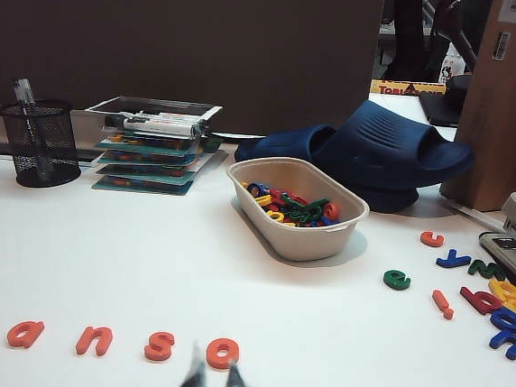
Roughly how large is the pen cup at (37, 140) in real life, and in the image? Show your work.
True span ≈ 10.9 cm
Endpoints: (33, 108), (45, 187)
Apparent span = √((45 - 33)² + (187 - 108)²) = 80 px
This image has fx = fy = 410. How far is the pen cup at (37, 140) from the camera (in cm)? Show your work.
Distance = focal length · true span / apparent span = 410 · 10.9 / 80 = 55.9 cm
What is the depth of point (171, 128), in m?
0.579
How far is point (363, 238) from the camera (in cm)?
46.0
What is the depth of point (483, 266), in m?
0.411
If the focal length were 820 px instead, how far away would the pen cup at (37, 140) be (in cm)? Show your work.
Distance = focal length · true span / apparent span = 820 · 10.9 / 80 = 111.7 cm
